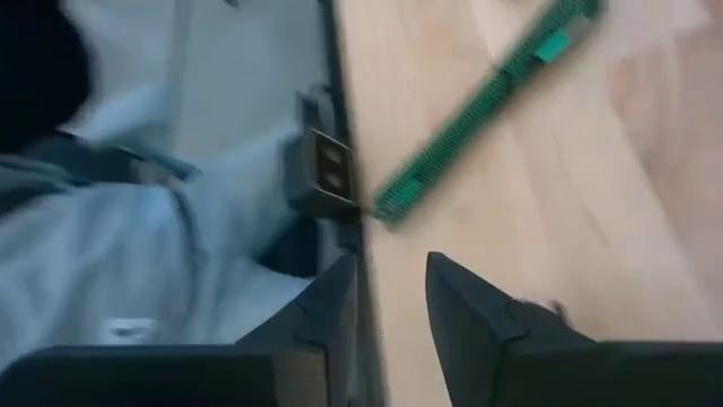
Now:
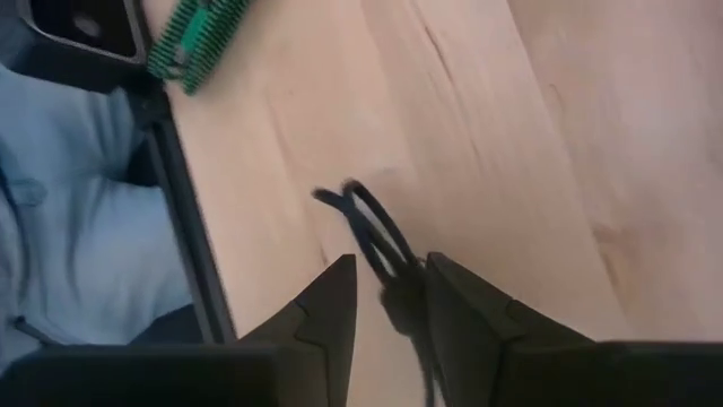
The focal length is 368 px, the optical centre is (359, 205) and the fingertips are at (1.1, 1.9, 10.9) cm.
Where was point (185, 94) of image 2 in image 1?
[384, 229]
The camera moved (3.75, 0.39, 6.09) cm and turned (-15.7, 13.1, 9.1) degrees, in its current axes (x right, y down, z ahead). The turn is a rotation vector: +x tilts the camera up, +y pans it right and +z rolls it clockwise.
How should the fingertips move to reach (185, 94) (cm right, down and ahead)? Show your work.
Same point in image 1: (384, 229)
Lens distortion: small
Corrected for the turn = (384, 229) rotated by (15.7, -13.1, -9.1) degrees = (294, 129)
Shift in x = 294 - 185 = 109 px
Pixels from centre = 294 - 359 = -65 px
Depth = (focal length * move right - pixels from centre * move ahead) / shift = (368 * 3.75 - (-65) * 6.09) / 109 = (1380 - (-395.85)) / 109 = 1775.85 / 109 = 16.3 cm
Right of the camera = (x - centre x) * depth / focal length = (185 - 359) * 16.3 / 368 = -7.7 cm
Down from the camera = (y - centre y) * depth / focal length = (94 - 205) * 16.3 / 368 = -4.9 cm
From the fingertips = (right, down, depth) - fingertips = (-7.7, -4.9, 16.3) - (1.1, 1.9, 10.9) = (-8.8, -6.8, 5.4) cm
Is that point where the fingertips would close? no
